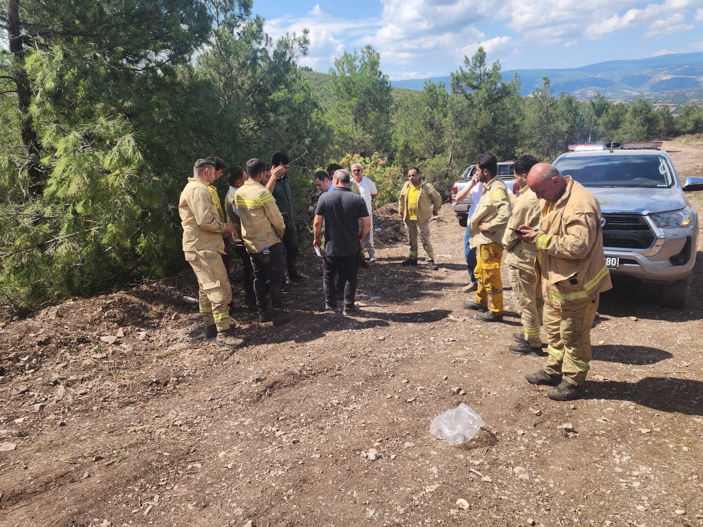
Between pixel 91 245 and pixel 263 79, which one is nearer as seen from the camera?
pixel 91 245

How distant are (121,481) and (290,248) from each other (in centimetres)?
425

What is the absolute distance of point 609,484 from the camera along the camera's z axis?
2544 millimetres

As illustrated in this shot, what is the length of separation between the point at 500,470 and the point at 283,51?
27.4 ft

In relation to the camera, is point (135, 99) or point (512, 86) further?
point (512, 86)

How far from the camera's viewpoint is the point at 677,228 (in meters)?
4.77

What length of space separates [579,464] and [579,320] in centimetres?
106

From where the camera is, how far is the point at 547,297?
344cm

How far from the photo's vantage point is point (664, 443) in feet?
9.38

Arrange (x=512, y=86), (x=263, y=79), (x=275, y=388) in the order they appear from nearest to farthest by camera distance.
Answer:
(x=275, y=388)
(x=263, y=79)
(x=512, y=86)

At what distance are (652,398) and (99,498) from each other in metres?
4.15

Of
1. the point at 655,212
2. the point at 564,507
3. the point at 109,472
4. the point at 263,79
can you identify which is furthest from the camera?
the point at 263,79

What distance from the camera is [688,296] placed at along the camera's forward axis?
522 cm

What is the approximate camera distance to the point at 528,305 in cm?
416

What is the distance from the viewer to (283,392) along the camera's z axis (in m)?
3.86

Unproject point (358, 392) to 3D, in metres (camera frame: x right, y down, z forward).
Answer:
(0.06, 1.17, 3.80)

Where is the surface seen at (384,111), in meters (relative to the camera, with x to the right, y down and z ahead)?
(1.89, -8.65, 23.50)

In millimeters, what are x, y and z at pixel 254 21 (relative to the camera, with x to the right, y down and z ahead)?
(-1874, -4677, 8007)

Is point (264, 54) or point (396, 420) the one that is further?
point (264, 54)

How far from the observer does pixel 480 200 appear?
16.8 feet

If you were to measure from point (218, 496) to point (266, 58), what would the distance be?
25.3ft

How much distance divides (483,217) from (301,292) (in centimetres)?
298

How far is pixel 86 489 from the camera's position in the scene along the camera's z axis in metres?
2.78
